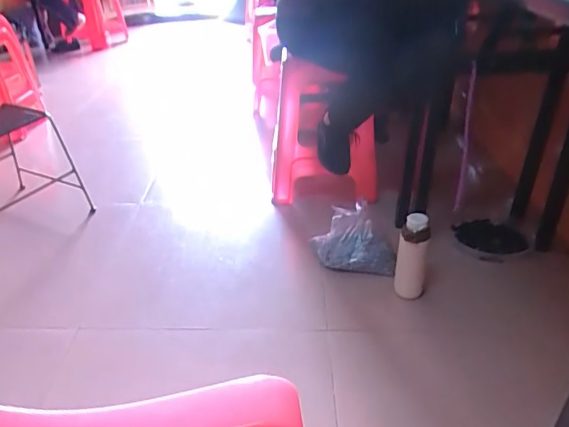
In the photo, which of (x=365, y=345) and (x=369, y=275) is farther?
(x=369, y=275)

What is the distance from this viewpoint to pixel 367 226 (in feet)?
4.477

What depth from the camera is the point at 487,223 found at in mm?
1492

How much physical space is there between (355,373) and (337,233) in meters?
0.432

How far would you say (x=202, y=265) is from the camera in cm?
136.9

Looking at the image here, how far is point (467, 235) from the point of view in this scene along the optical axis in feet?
4.861

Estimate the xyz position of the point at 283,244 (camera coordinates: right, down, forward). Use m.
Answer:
(-0.003, 0.091, 1.403)

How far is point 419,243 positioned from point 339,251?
238mm

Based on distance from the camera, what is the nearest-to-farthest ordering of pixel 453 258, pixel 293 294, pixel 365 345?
pixel 365 345
pixel 293 294
pixel 453 258

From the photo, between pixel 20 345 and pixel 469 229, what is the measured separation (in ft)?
4.285

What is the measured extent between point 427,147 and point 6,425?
1100mm

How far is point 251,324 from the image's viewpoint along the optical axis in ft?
3.785

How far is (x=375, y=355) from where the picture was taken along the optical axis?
104.7 centimetres

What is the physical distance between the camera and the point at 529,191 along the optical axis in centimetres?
143.8

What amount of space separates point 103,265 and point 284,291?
0.604m

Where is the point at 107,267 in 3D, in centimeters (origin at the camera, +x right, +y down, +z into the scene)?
(-54.0, 16.7, 143.5)

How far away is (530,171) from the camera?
1.413 metres

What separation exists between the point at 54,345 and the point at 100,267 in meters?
0.314

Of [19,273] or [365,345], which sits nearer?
[365,345]

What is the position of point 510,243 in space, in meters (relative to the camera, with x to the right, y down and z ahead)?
(0.657, 0.087, 1.452)

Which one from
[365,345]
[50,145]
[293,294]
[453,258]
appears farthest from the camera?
[50,145]

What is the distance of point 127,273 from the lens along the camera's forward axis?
54.89 inches

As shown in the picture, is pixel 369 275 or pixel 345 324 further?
pixel 369 275
